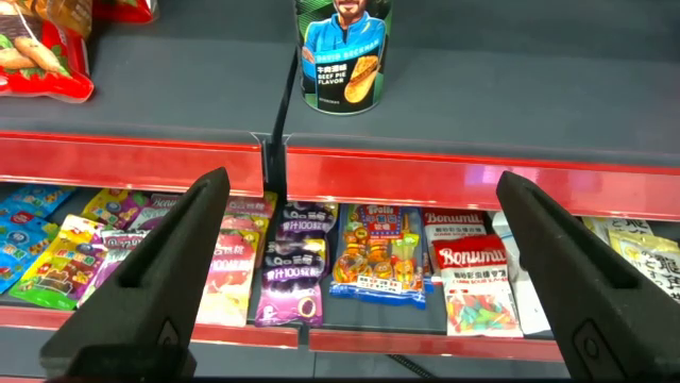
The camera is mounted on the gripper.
will need to grip the red snack bag at (471, 255), how wide is it
A rough figure will do.

Something like 110 millimetres.

please estimate depth for the red edge strip at (329, 340)
A rough figure will do.

Somewhere near 569 millimetres.

How long is the red snack bag at (471, 255) from one end to the other? A rough figure will do.

Probably 166 millimetres.

